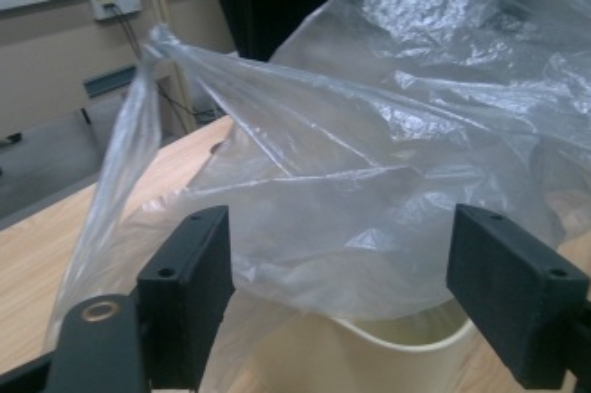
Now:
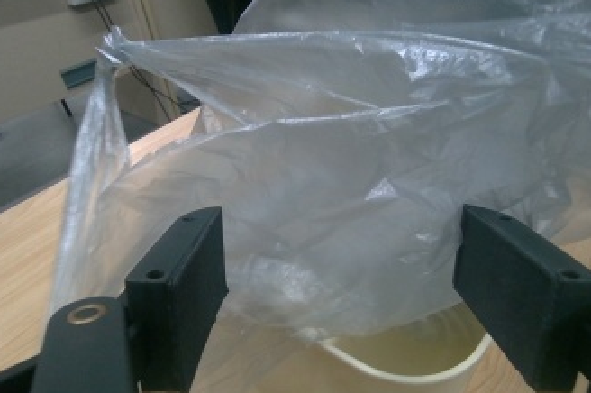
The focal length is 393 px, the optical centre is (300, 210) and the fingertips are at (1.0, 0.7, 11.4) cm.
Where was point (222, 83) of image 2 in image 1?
[246, 101]
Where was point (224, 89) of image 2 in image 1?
[246, 107]
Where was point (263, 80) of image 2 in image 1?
[280, 108]
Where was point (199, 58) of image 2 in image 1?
[231, 75]
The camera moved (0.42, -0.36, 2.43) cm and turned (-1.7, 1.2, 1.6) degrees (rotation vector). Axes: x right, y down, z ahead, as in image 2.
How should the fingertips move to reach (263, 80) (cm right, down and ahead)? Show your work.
In image 1: (280, 108)
Lens distortion: too large to triangulate
Depth ~ 11.2 cm
Right of the camera = (x - centre x) * depth / focal length = (263 - 300) * 11.2 / 393 = -1.1 cm
Down from the camera = (y - centre y) * depth / focal length = (80 - 210) * 11.2 / 393 = -3.7 cm
Offset = (right, down, depth) - fingertips = (-1.1, -3.7, 11.2) - (1.0, 0.7, 11.4) = (-2.1, -4.4, -0.2) cm
Between the fingers? no
